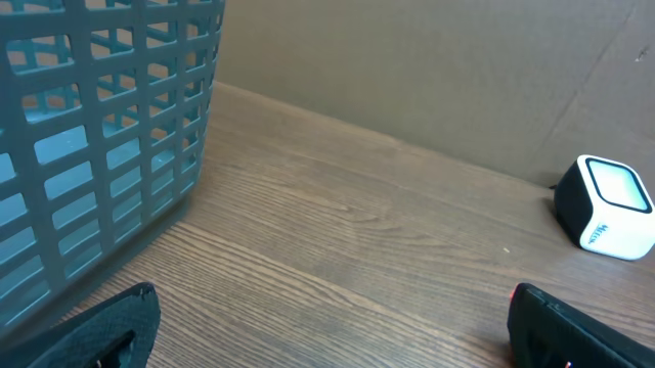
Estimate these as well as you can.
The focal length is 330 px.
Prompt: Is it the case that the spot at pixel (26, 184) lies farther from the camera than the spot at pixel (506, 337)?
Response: Yes.

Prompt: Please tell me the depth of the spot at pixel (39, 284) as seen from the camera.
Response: That's 201 millimetres.

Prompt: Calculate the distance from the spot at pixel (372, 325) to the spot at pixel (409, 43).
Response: They're about 443 millimetres apart.

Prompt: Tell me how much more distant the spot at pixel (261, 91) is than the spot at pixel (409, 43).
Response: Around 126 millimetres deeper.

